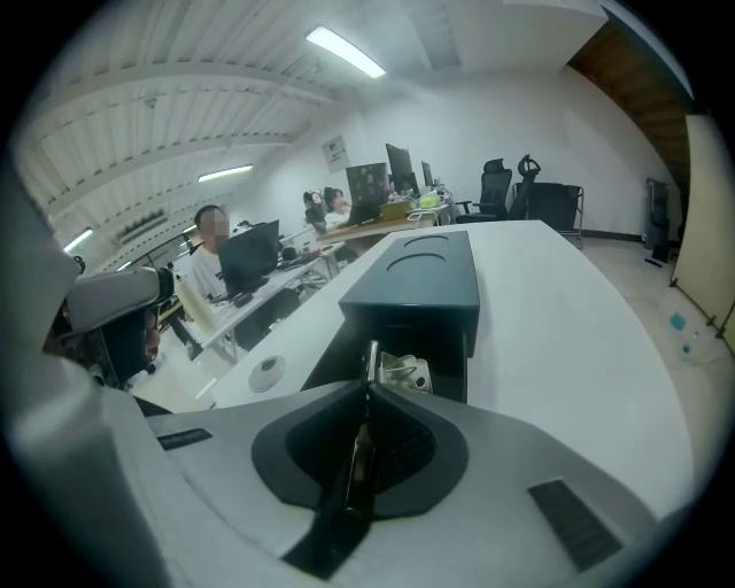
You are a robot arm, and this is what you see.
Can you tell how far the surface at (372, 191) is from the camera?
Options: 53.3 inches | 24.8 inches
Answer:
53.3 inches
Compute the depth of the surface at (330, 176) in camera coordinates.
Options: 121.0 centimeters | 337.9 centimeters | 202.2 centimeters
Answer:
337.9 centimeters
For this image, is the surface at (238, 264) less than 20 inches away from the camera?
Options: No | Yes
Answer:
No
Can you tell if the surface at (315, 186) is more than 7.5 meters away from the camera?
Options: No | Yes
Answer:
No
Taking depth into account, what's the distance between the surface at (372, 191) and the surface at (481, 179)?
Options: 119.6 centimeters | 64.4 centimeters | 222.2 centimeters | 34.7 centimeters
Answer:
222.2 centimeters
